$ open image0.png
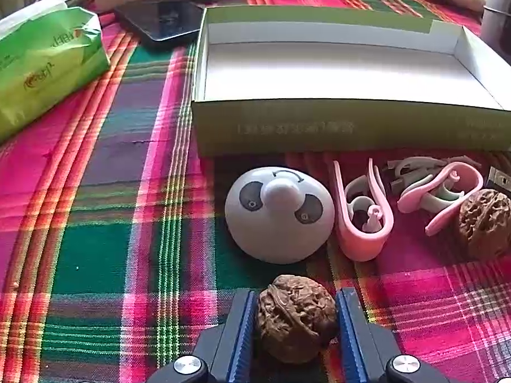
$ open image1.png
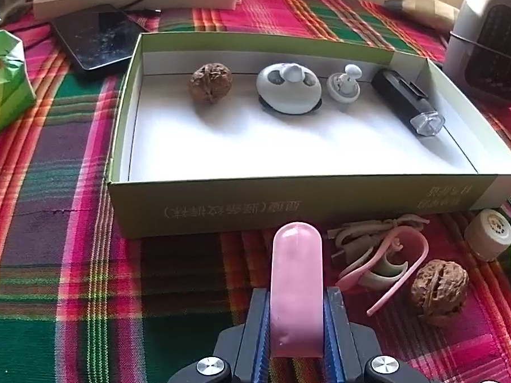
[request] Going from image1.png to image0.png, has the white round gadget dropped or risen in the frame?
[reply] dropped
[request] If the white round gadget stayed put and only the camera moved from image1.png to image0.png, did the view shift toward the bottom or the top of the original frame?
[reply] the top
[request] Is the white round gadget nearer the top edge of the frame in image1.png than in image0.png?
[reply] yes
